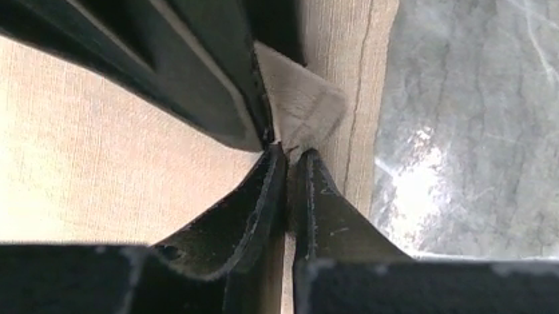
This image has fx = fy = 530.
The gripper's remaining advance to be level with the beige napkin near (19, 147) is 21 mm.
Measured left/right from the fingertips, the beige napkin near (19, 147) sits 100 mm to the left.
